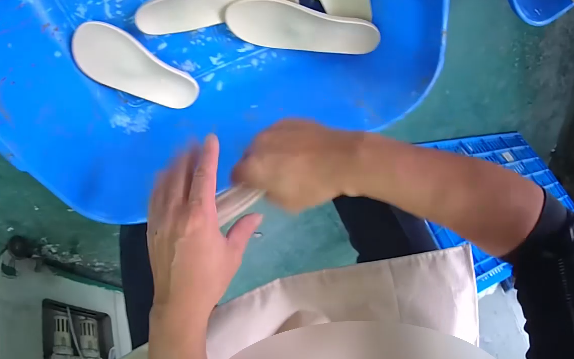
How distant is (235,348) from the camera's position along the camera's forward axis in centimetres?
34.8

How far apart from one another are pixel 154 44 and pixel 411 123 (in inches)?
25.28

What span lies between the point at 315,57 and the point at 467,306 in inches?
17.30

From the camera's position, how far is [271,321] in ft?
1.217

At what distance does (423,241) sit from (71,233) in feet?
2.709

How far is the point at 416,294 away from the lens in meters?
0.335

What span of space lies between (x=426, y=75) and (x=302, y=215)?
1.963 feet

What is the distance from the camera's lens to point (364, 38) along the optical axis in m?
0.435

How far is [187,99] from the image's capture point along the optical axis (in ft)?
1.598

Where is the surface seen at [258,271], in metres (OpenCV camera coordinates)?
(-0.105, 0.329, 1.086)

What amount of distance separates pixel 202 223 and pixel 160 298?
0.080 meters

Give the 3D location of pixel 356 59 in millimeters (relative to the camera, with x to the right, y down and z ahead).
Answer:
(112, -198, 476)

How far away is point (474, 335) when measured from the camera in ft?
1.040

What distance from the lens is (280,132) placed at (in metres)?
0.299

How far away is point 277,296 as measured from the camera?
386 millimetres

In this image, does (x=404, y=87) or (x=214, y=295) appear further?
(x=404, y=87)

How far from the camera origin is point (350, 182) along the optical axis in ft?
0.881

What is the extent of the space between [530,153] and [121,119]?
1.228m

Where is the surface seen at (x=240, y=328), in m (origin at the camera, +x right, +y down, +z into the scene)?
(-0.059, 0.183, 0.354)
